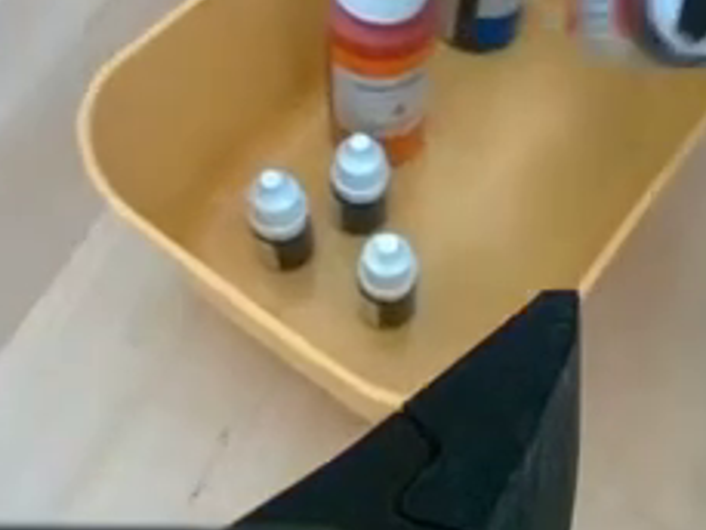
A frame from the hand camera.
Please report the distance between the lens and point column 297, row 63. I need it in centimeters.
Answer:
34.5 centimeters.
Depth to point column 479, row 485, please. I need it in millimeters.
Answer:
65 millimeters.
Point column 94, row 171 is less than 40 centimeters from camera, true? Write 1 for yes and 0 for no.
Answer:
1
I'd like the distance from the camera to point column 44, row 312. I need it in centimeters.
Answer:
34.5 centimeters.
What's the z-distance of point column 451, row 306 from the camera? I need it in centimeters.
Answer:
34.1 centimeters.
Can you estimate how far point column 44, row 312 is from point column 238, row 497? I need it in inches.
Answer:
3.4 inches.
